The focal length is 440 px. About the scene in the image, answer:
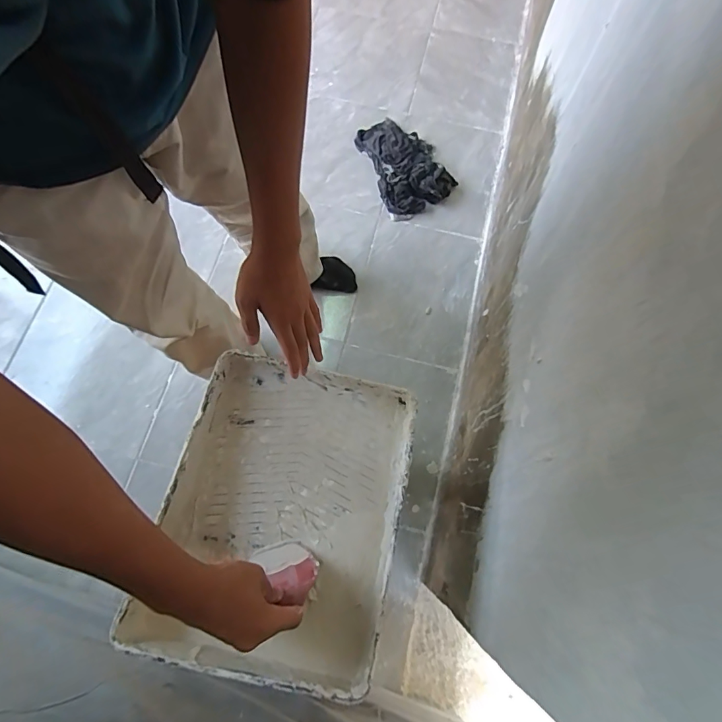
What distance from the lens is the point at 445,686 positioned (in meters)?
0.900

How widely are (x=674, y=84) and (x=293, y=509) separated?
1.943 feet

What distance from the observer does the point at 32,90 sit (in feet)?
1.222

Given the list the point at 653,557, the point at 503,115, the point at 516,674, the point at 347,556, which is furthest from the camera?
the point at 503,115

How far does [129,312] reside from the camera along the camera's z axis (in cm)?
62.5

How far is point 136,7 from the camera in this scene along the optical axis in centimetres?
39.0

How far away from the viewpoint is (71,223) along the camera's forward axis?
47.6cm

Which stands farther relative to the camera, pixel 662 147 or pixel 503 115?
pixel 503 115

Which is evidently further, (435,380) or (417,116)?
(417,116)

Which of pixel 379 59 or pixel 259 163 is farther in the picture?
pixel 379 59

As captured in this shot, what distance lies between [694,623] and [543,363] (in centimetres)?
34.4

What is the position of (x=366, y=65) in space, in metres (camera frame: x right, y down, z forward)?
(0.018, -0.945, 1.393)

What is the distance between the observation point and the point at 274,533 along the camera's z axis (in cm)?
55.1

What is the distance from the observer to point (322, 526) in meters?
0.555

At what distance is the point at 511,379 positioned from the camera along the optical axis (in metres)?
0.653

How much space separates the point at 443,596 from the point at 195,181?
752 millimetres

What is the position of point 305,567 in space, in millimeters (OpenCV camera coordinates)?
(-63, 235, 495)

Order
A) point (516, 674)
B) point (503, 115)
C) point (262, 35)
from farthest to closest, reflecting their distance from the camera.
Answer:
point (503, 115), point (516, 674), point (262, 35)

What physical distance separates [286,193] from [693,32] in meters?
0.381

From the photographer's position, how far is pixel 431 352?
1.119 metres

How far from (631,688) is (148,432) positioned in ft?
3.368

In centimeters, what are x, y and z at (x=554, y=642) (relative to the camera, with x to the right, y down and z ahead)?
(15.4, 22.4, 34.6)

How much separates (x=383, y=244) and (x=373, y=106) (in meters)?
0.479
